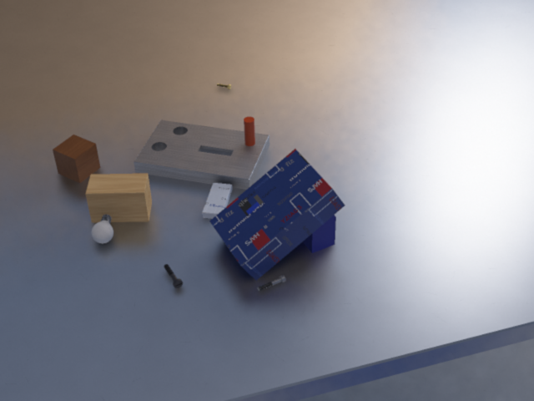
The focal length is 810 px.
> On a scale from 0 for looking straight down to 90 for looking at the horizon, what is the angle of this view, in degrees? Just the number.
50
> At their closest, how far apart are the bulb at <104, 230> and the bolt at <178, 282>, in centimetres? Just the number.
8.2
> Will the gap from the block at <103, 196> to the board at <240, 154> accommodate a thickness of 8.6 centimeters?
nope
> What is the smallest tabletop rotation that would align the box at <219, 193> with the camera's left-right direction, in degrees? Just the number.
79
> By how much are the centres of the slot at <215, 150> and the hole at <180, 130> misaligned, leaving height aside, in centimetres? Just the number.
7.1
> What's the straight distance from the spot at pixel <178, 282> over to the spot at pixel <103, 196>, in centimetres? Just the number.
15.5
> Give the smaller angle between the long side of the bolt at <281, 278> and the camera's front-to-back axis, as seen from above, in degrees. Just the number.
62
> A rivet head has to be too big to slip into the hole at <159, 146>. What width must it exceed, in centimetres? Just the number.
2.1
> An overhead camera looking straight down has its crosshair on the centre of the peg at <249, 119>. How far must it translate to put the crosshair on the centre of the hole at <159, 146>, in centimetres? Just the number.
12.4
